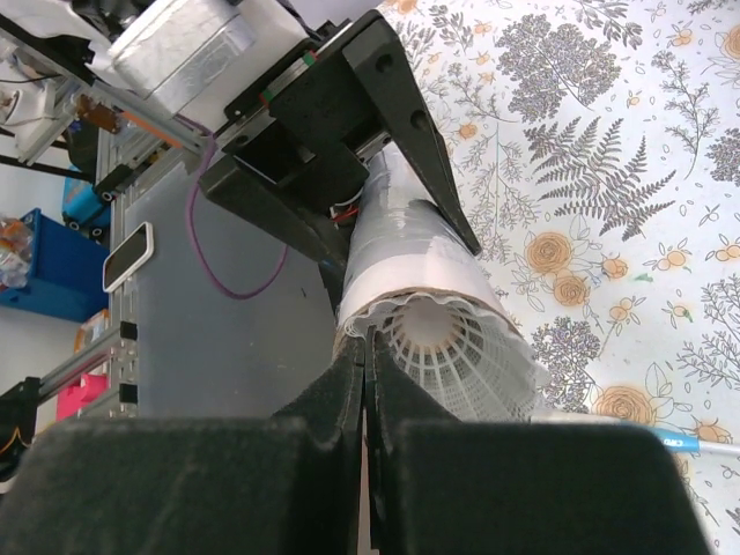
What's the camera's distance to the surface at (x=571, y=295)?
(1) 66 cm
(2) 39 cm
2
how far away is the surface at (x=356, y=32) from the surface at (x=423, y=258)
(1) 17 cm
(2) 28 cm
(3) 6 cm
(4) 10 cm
4
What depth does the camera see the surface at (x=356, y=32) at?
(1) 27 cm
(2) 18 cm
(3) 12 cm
2
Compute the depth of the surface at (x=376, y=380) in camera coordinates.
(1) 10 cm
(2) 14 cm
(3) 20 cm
1
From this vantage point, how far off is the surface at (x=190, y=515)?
3 cm.
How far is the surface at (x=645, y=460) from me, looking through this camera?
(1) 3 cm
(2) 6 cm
1
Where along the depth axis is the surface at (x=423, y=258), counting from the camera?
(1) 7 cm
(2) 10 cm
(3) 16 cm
3
